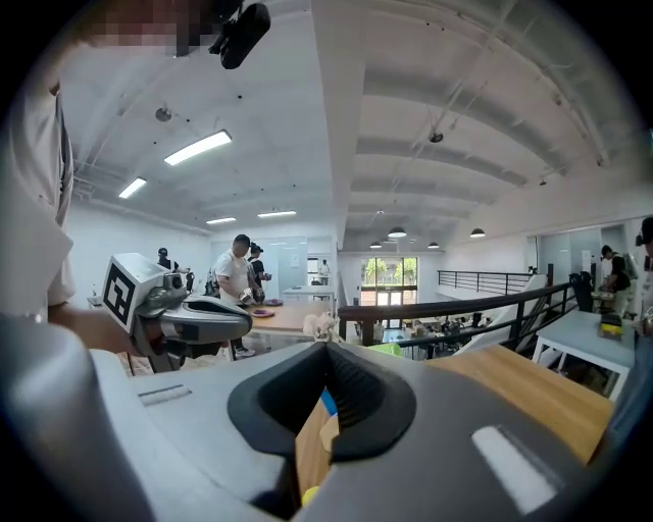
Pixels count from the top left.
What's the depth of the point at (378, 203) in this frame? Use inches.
approximately 201.9 inches
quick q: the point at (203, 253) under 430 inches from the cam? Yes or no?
yes
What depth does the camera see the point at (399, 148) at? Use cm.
approximately 269.5 centimetres
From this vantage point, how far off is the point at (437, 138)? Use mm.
approximately 1379 millimetres
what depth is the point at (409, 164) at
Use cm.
approximately 314.2 centimetres
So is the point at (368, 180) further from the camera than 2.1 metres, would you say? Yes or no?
yes
